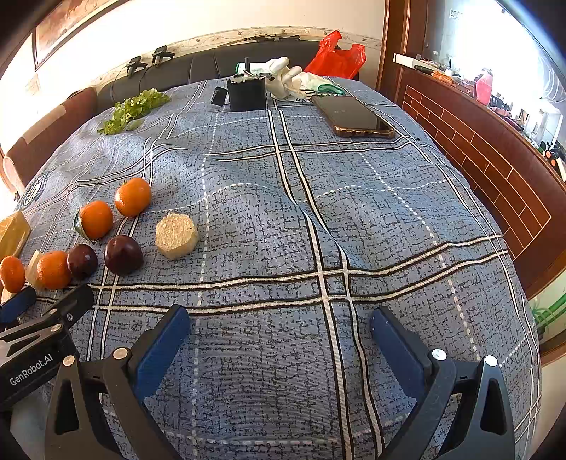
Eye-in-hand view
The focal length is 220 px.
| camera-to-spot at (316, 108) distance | 28.0 centimeters |
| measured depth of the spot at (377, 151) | 19.9 centimeters |
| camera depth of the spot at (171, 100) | 38.2 centimeters |
